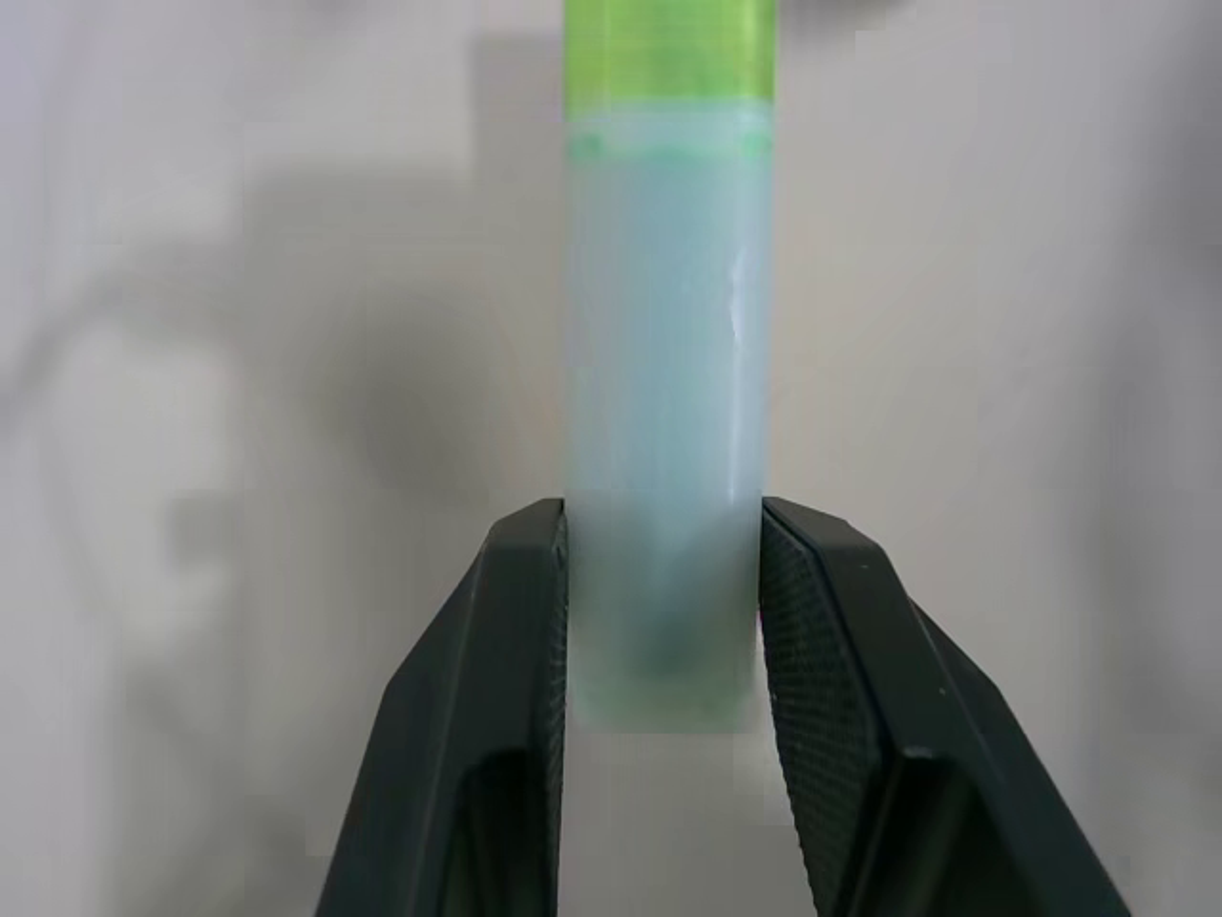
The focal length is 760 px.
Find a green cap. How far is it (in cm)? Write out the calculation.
Location: (631, 48)
Edges: (566, 56), (774, 56)
Span in the image = 774 - 566 = 208 px
True span ~ 2.4 cm
Depth = focal length * true span / span in the image = 760 * 2.4 / 208 = 8.8 cm
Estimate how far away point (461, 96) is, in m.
0.140
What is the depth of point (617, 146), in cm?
8.5
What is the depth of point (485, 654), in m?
0.066
